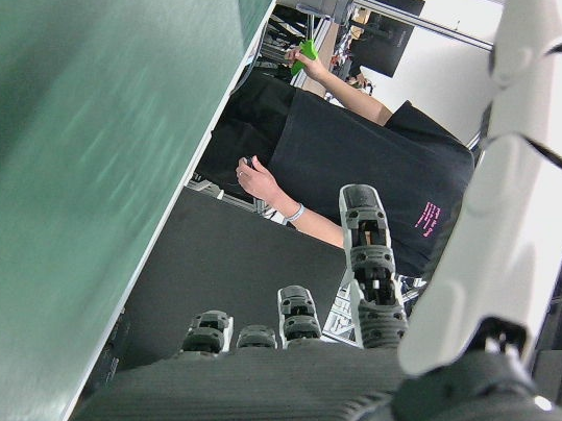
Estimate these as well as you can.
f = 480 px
Check if the point at [53, 324] is closer to camera than the point at [265, 151]. -> Yes
Depth of the point at [236, 8] from the viewer, in centimetres? -> 24.0 cm or so.
How much distance separates the camera from the point at [37, 56], in centimetres? -> Close to 9.6 cm.
Can you tell how far the point at [78, 159] is from the camera, in centimetres? -> The point at [78, 159] sits about 13.5 cm away.
Depth comparison between the point at [148, 209] and the point at [553, 140]: which is farther? -> The more distant is the point at [148, 209].
Distance between the point at [553, 140] and the point at [265, 151] please
Report lengths in centimetres. -> I'd say 139.0 cm.
How distant is the point at [148, 209] from the point at [236, 8], in centimetres? -> I get 10.9 cm.
